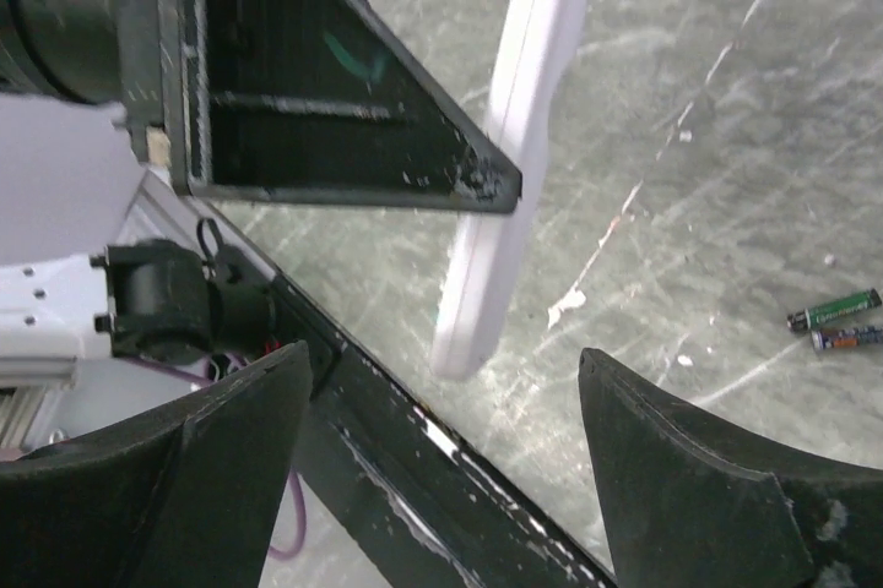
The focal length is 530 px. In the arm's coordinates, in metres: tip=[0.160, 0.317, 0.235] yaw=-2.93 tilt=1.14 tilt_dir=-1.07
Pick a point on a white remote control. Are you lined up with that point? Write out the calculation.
White remote control: at (541, 37)
Where the gripper would land if it went straight down: (477, 362)
Error right in the image ≈ 0.037 m
Error up in the image ≈ 0.081 m
Image right, in the arm's axes = (cos(yaw), sin(yaw)) = (cos(-2.93), sin(-2.93)) = (-0.978, -0.210)
Image up, in the arm's axes = (-sin(yaw), cos(yaw)) = (0.210, -0.978)
Move = error right × image right + error up × image up = 0.037 × (-0.978, -0.210) + 0.081 × (0.210, -0.978) = (-0.019, -0.087) m
Goal = tip + move = (0.160, 0.317) + (-0.019, -0.087) = (0.141, 0.230) m
Length of the move = √((-0.019)² + (-0.087)²) = 0.089 m
Lined up (within 0.02 m)? 0.089 ≥ 0.02, so no
